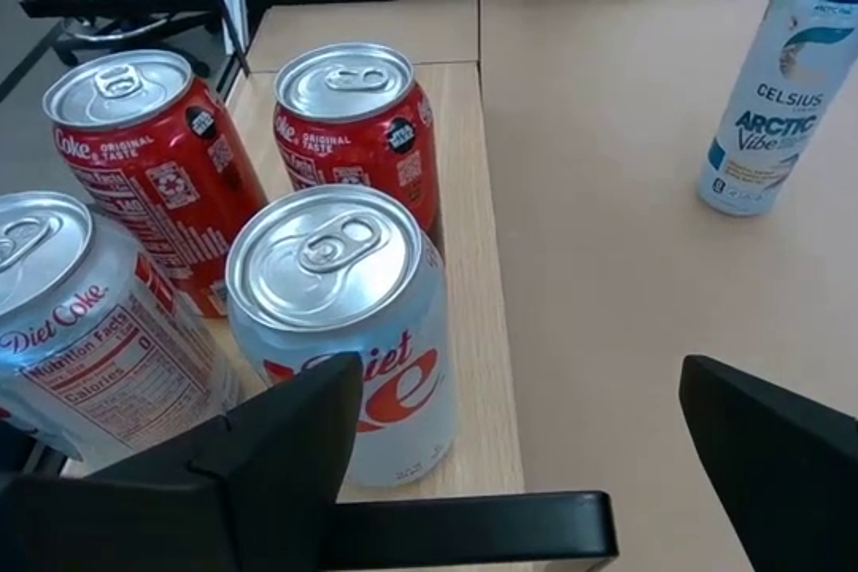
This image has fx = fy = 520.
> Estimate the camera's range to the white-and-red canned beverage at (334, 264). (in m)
0.142
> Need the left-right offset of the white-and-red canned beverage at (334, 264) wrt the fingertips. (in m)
left: 0.049
